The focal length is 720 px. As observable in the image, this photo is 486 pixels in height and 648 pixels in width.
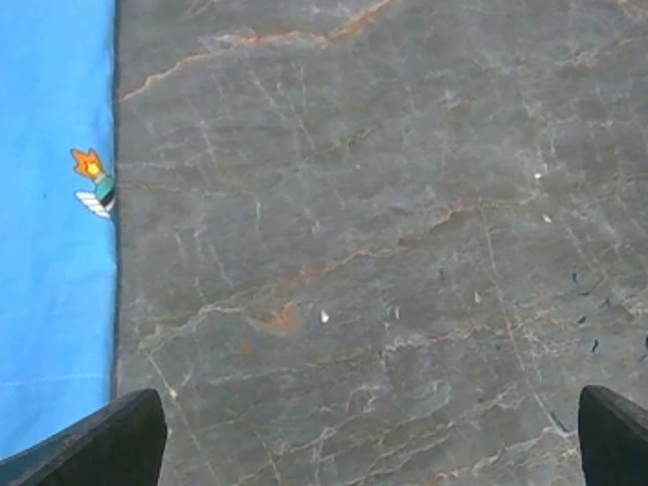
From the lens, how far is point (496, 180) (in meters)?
0.357

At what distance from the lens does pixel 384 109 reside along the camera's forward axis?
366 millimetres

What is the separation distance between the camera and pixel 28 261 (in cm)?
30.6

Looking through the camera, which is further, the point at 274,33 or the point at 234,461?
the point at 274,33

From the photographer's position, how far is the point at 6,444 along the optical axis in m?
0.276

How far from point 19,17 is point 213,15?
0.090 m

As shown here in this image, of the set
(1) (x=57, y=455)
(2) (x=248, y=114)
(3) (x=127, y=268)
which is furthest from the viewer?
(2) (x=248, y=114)

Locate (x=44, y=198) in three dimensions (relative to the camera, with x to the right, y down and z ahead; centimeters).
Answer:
(-11.8, -1.8, 31.6)

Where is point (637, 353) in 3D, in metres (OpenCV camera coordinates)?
(0.149, 0.052, 0.327)

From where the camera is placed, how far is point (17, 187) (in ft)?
1.041

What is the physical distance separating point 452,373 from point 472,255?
0.059 metres

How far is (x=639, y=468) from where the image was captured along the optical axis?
10.6 centimetres

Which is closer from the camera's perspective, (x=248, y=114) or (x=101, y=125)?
(x=101, y=125)

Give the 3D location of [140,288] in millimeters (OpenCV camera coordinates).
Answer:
(-79, 20, 316)

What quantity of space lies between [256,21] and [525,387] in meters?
0.227

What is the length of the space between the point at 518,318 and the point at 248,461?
139mm

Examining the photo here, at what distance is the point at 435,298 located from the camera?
1.076ft

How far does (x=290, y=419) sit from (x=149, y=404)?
162 mm

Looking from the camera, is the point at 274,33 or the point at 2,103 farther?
the point at 274,33

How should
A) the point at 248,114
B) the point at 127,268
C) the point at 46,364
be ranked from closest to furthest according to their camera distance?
the point at 46,364
the point at 127,268
the point at 248,114

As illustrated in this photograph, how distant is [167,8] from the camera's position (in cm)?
37.6

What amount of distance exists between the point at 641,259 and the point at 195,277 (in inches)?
8.53

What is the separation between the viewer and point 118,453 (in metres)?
0.125
